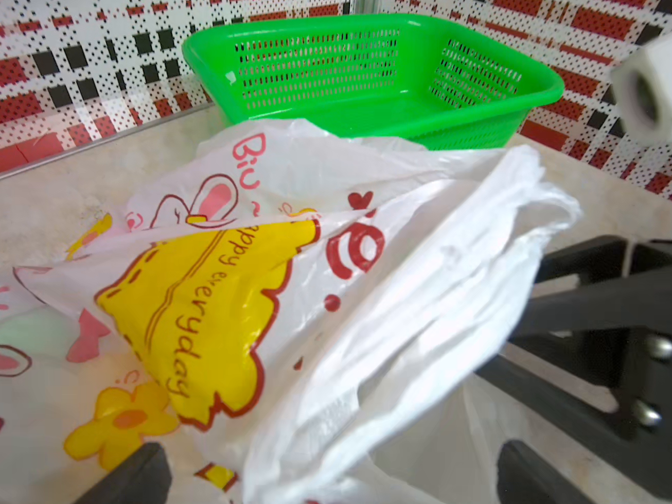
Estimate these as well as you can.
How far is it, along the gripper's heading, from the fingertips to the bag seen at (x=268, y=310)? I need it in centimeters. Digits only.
3.2

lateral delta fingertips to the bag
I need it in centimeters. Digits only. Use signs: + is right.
-2.0

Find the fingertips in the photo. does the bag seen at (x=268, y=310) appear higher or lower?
higher

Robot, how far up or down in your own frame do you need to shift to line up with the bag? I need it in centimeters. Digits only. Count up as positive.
2.4

